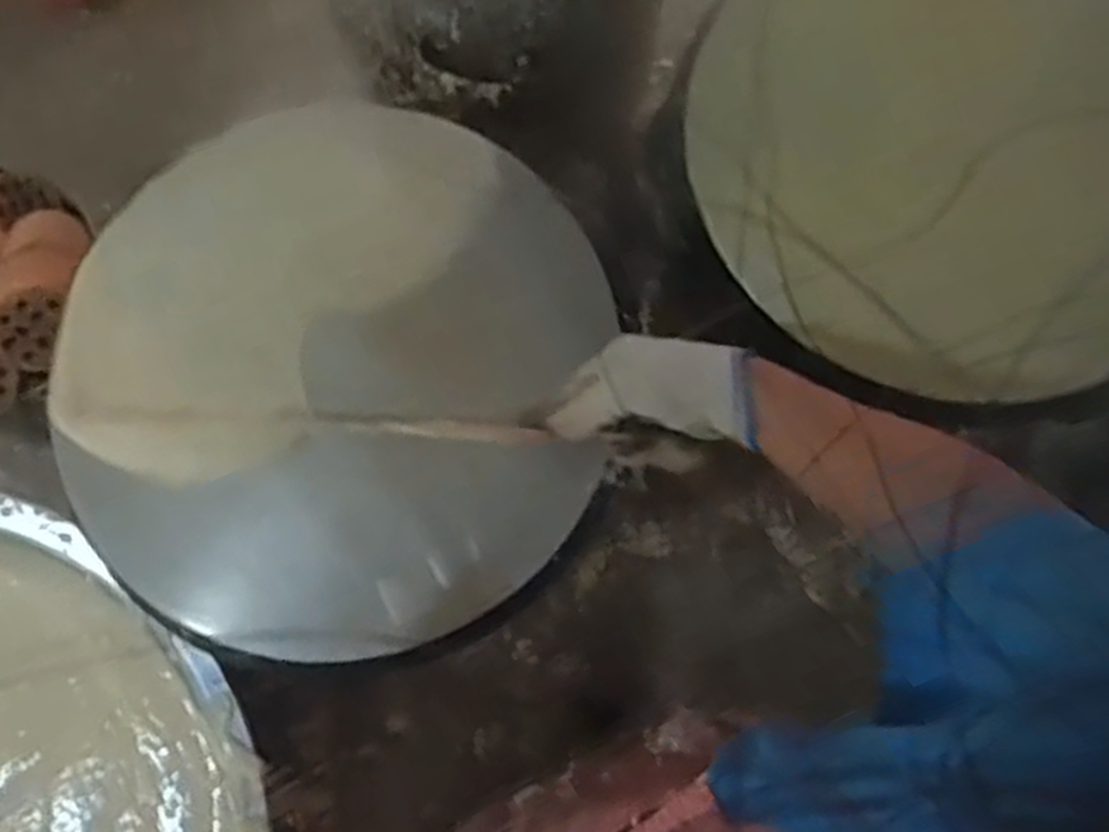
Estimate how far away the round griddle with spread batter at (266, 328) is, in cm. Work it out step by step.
Opposite edges: (59, 335), (617, 335)
Physical size ≈ 37.0 cm
Size in pixels = 617 - 59 = 558 px
Focal length ≈ 1010 px
Distance from the camera = focal length · physical size / size in pixels = 1010 · 37.0 / 558 = 67.0 cm
